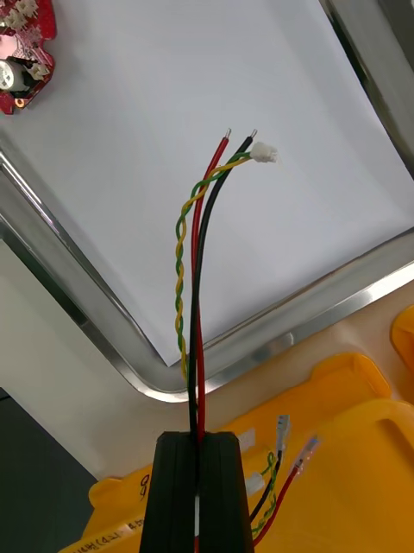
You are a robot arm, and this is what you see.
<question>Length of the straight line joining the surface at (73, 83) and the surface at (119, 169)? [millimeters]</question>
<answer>58</answer>
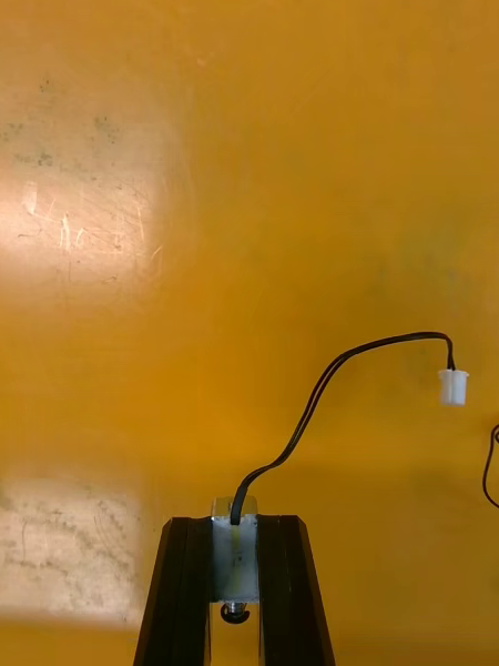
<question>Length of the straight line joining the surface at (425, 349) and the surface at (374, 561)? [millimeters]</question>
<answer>72</answer>
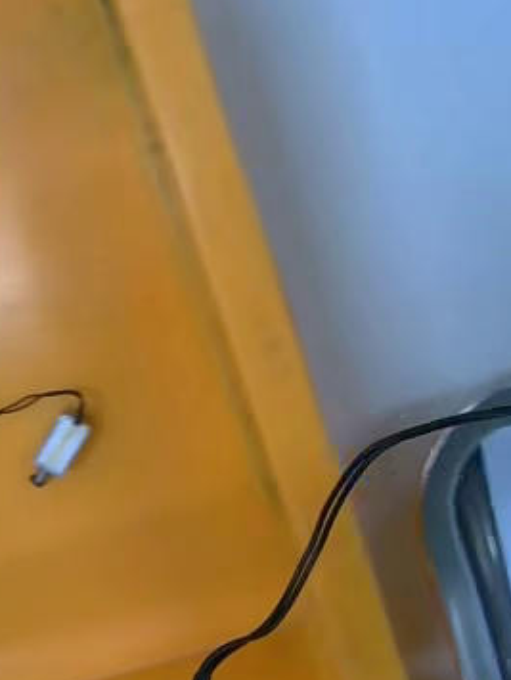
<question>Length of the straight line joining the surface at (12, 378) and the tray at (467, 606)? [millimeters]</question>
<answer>171</answer>
